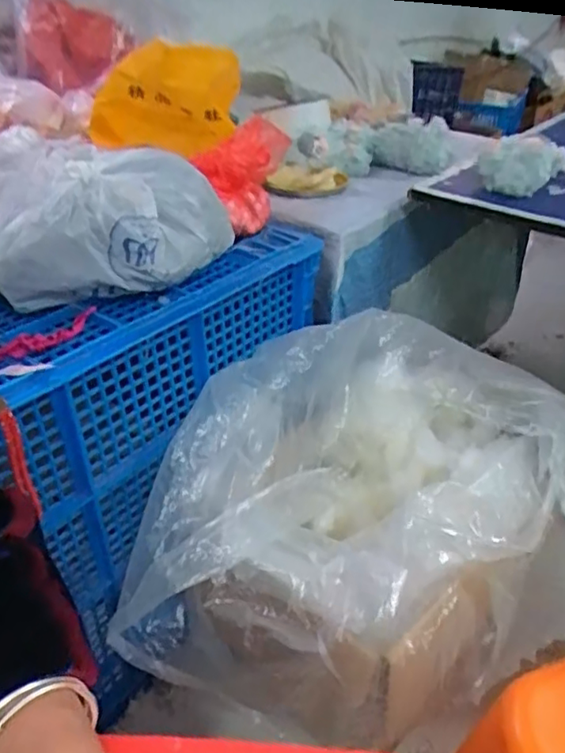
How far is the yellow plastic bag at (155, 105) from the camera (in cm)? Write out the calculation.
Opposite edges: (95, 94), (238, 94)
True size ~ 19.3 cm
Size in pixels = 238 - 95 = 143 px
Focal length ~ 590 px
Distance from the camera = focal length * true size / size in pixels = 590 * 19.3 / 143 = 79.6 cm
